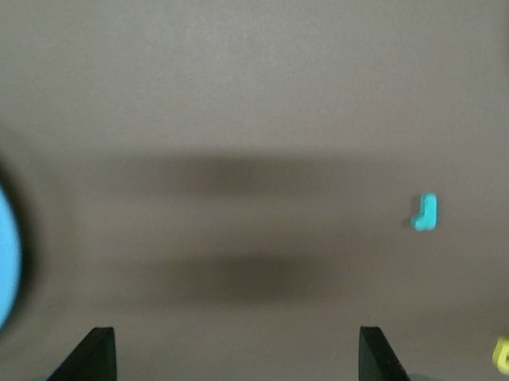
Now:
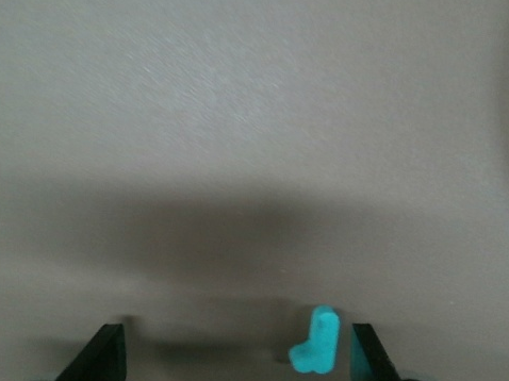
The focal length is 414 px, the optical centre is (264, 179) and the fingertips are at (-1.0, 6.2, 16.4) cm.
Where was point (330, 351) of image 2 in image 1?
[433, 215]
